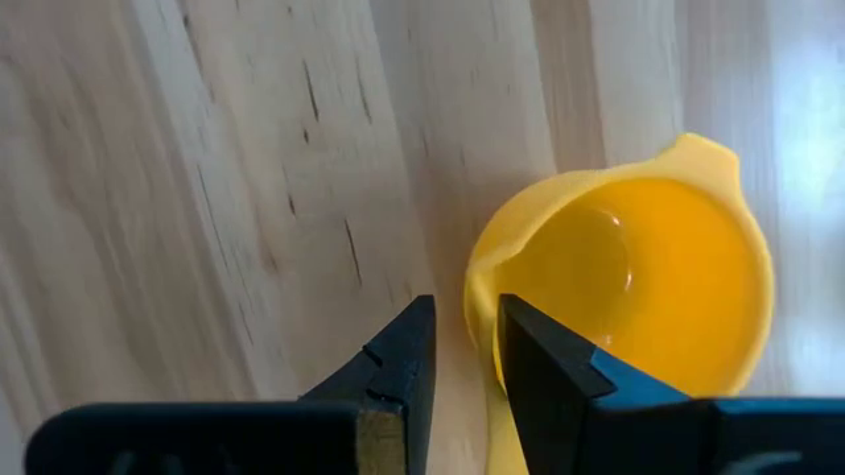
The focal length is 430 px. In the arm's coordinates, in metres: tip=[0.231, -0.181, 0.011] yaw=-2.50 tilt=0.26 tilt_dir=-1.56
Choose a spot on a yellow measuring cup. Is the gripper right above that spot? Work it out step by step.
Yellow measuring cup: at (634, 283)
Going straight down, the gripper lands at: (471, 311)
Gap right in the picture: about 0.055 m
Gap up in the picture: about 0.002 m
Picture right, in the arm's axes = (cos(yaw), sin(yaw)) = (cos(-2.50), sin(-2.50)) = (-0.801, -0.598)
Picture up, in the arm's axes = (-sin(yaw), cos(yaw)) = (0.598, -0.801)
Move = gap right * picture right + gap up * picture up = 0.055 * (-0.801, -0.598) + 0.002 * (0.598, -0.801) = (-0.043, -0.034) m
Goal = tip + move = (0.231, -0.181) + (-0.043, -0.034) = (0.188, -0.215) m
Length of the move = sqrt((-0.043)^2 + (-0.034)^2) = 0.055 m
Lined up (within 0.02 m)? 0.055 >= 0.02, so no
